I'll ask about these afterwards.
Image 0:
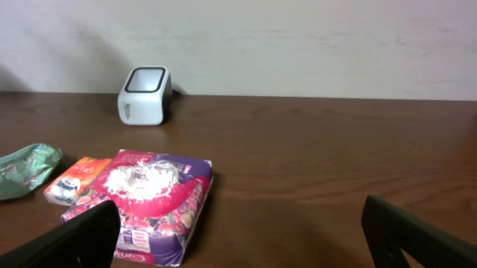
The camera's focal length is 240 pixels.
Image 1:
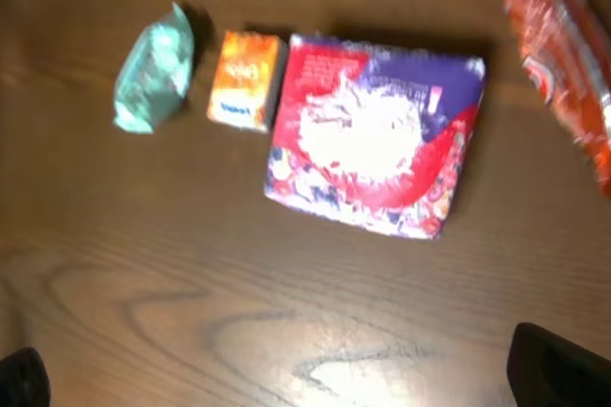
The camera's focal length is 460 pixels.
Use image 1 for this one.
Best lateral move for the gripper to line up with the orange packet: right.
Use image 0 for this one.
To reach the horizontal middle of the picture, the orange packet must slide right.
